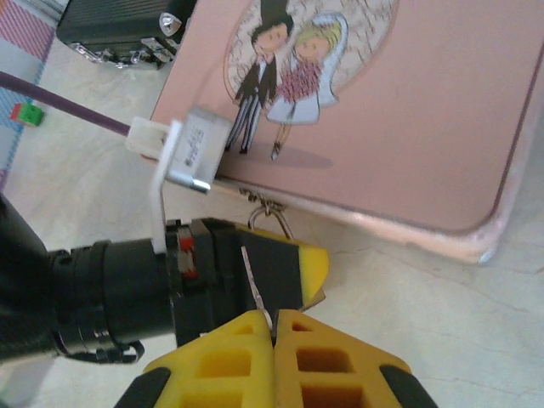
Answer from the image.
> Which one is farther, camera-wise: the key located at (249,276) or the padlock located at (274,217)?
the padlock
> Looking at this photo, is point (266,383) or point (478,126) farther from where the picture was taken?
point (478,126)
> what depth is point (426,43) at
0.155m
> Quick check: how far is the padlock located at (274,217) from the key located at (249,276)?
0.107m
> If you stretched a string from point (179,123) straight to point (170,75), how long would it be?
0.122m
